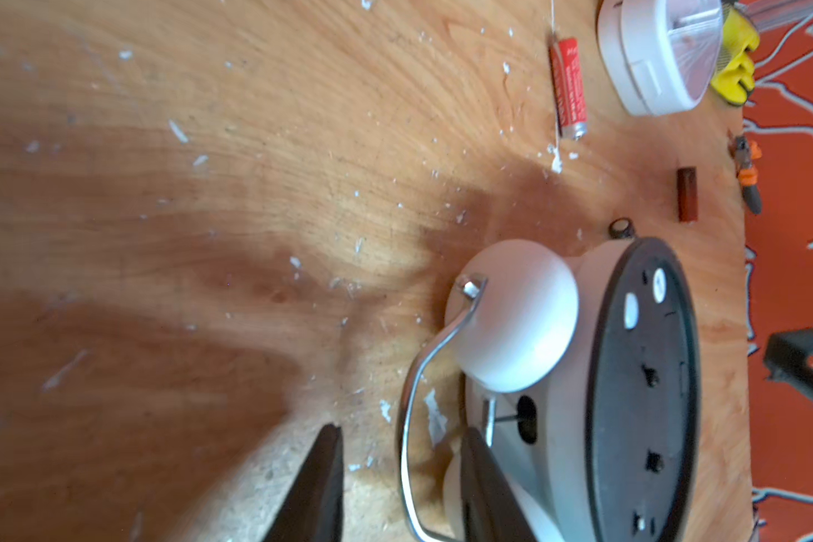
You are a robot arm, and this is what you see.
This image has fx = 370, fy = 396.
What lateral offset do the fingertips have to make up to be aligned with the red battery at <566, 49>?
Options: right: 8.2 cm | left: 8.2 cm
right: 8.2 cm
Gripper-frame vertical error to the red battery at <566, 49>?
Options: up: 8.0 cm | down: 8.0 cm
up: 8.0 cm
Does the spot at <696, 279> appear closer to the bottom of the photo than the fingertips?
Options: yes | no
no
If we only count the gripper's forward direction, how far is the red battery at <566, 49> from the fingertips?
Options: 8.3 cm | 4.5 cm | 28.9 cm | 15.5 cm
15.5 cm
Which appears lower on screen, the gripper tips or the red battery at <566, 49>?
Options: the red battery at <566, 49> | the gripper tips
the gripper tips
